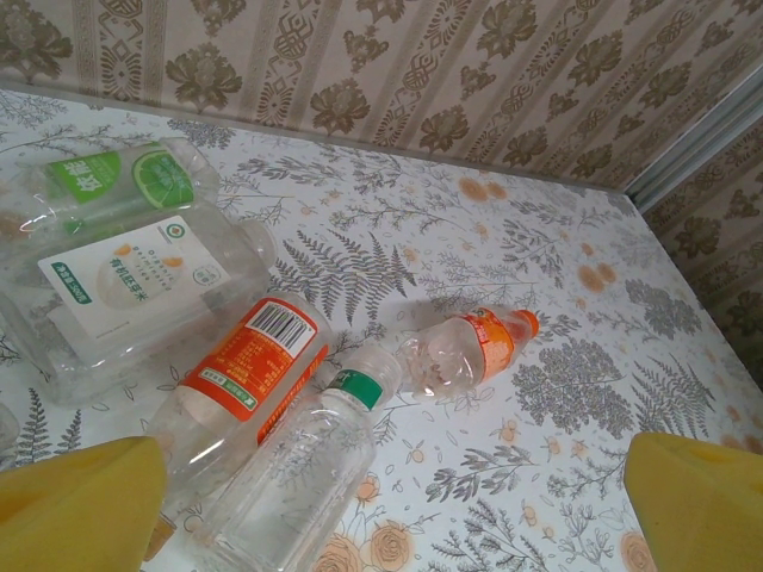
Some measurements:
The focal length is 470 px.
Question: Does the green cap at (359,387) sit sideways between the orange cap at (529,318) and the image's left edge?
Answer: Yes

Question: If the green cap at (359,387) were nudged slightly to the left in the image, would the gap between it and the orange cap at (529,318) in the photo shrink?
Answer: No

